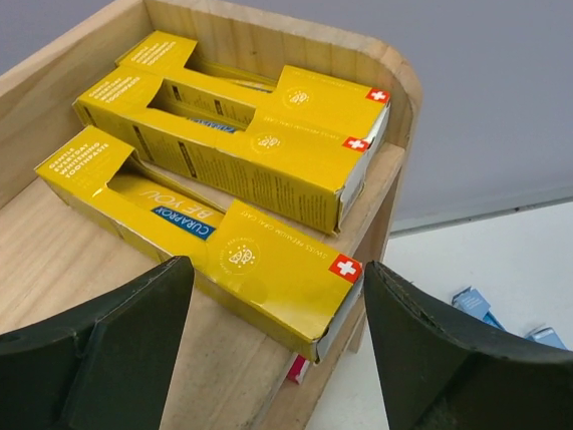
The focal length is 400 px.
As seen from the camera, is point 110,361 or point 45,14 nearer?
point 110,361

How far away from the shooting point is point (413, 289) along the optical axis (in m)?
0.110

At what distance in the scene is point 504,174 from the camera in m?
0.658

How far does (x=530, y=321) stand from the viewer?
22.77 inches

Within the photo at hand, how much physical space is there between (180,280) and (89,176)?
0.283 feet

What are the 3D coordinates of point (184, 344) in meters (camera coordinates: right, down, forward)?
(-0.044, 0.056, 0.169)

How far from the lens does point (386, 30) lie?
40.1 centimetres

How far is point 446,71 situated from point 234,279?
0.413m

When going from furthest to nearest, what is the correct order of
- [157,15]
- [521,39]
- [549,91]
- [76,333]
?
[549,91], [521,39], [157,15], [76,333]

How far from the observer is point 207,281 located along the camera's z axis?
162 millimetres

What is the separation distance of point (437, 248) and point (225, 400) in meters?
0.580

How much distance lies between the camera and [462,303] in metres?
0.572

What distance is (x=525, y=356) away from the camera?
0.062 metres

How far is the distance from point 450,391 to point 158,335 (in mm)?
81

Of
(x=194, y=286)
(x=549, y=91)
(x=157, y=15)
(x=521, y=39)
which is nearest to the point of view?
(x=194, y=286)

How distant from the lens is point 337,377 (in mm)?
558

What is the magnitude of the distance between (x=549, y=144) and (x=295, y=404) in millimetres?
560

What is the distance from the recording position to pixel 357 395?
1.778 feet

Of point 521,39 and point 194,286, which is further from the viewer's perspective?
point 521,39

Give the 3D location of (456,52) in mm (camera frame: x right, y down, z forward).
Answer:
(189, -181, 438)

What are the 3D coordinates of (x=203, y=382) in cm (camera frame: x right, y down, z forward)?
(-3.4, 6.9, 16.0)

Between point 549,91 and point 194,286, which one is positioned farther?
point 549,91
